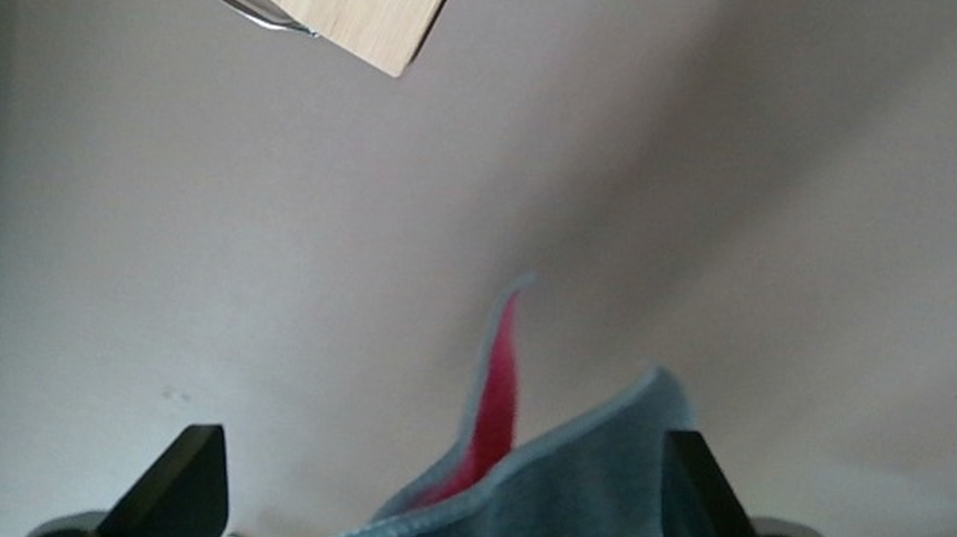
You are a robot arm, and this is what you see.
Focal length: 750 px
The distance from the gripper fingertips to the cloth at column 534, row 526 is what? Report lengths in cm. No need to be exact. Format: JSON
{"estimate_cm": 4}
